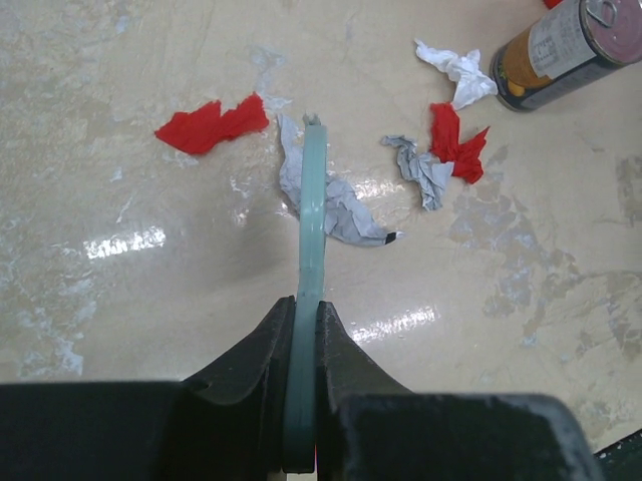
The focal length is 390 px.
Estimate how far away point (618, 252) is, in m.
0.433
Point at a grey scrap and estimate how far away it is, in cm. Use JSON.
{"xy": [424, 169], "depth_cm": 35.2}
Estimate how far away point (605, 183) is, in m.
0.431
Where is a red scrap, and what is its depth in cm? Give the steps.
Pixel: (195, 132)
Edge pixels: (164, 141), (263, 110)
Size in the image = √((263 - 164)² + (141 - 110)²) = 104 px
Physical size ≈ 8.4 cm
Distance from the camera = focal length × physical size / size in the image = 390 × 8.4 / 104 = 31.5 cm
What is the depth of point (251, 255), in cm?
32.2
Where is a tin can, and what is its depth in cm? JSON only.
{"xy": [585, 39], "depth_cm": 29.6}
